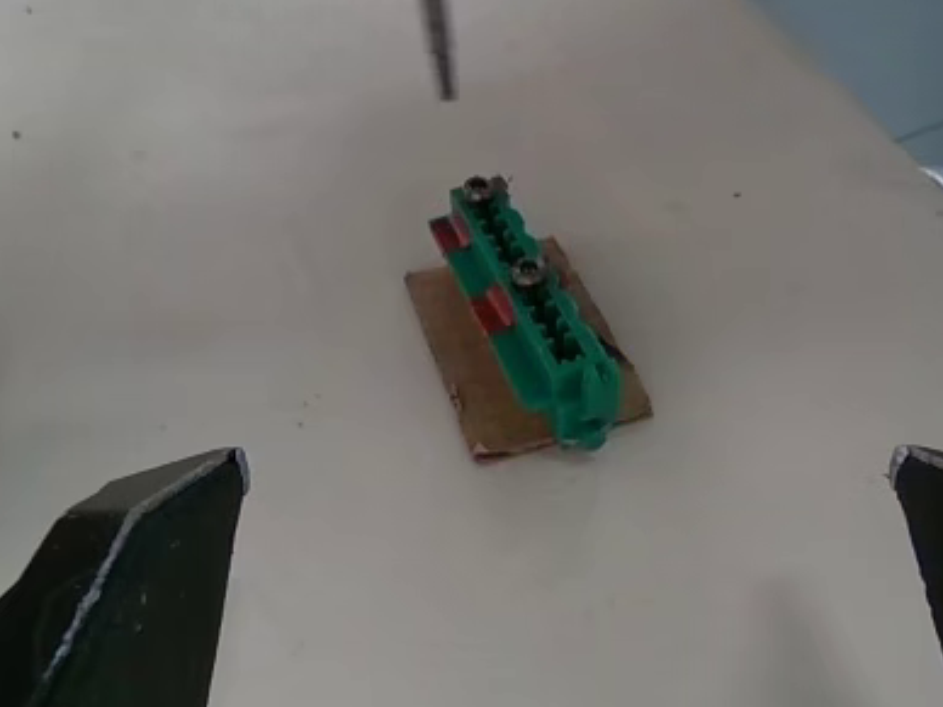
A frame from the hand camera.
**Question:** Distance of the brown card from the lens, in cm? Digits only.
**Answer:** 13.9

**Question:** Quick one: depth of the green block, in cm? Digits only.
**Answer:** 12.9

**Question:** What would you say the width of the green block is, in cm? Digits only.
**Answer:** 1.3

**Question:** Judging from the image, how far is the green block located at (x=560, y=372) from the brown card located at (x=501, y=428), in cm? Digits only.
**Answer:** 1.5

